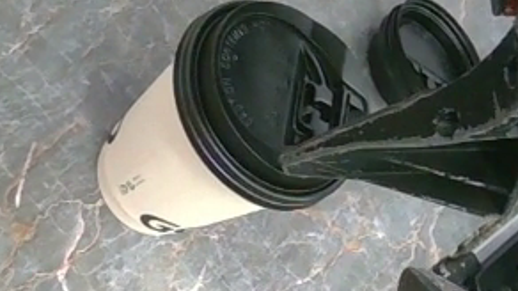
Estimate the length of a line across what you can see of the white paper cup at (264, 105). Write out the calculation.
Real span: about 10.9 cm
Edge pixels: (110, 135), (350, 89)
Span in the image = sqrt((350 - 110)^2 + (135 - 89)^2) = 244 px
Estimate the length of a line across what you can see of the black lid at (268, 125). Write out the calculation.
Real span: about 8.5 cm
Edge pixels: (268, 2), (268, 206)
Span in the image = 206 - 2 = 204 px
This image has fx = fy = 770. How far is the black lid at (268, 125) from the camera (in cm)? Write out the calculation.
Depth = focal length * real span / span in the image = 770 * 8.5 / 204 = 32.1 cm
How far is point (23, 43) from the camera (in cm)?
38.9
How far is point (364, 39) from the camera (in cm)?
53.3
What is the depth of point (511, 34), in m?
0.19
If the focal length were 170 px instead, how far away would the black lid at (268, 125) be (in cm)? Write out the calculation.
Depth = focal length * real span / span in the image = 170 * 8.5 / 204 = 7.1 cm
